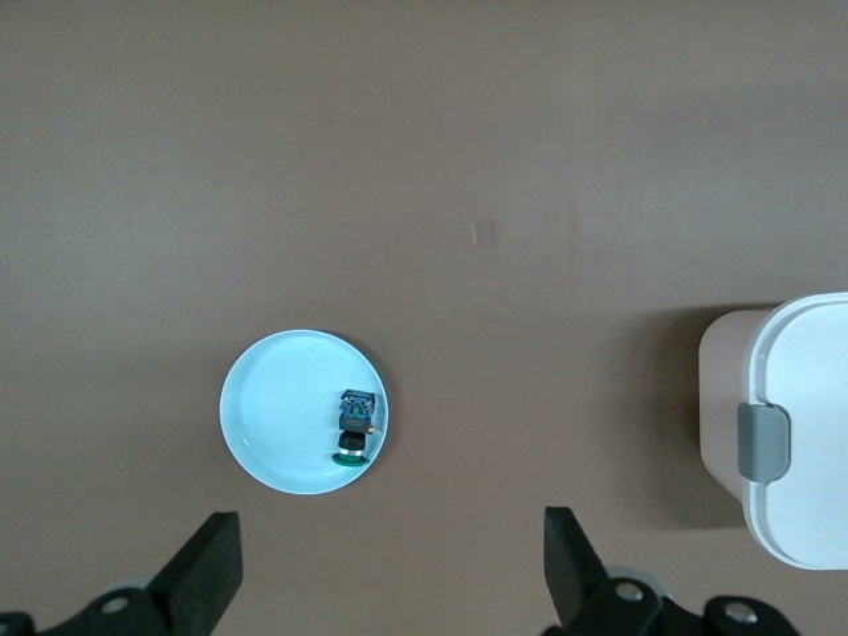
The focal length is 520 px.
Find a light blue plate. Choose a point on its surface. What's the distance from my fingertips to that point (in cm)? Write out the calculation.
Where the fingertips would meet: at (396, 517), depth ≈ 16.4 cm
Light blue plate: at (286, 383), depth ≈ 57.2 cm
Forward = object depth − fingertip depth = 57.2 − 16.4 = 40.8 cm
Right of the fingertips ≈ -14.7 cm
Down from the fingertips ≈ 0.4 cm
Straight-line distance = √(forward² + right² + down²) = √(40.8² + (-14.7)² + 0.4²) = 43.4 cm
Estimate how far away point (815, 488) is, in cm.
42.6
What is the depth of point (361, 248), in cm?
56.1
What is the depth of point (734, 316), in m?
0.523
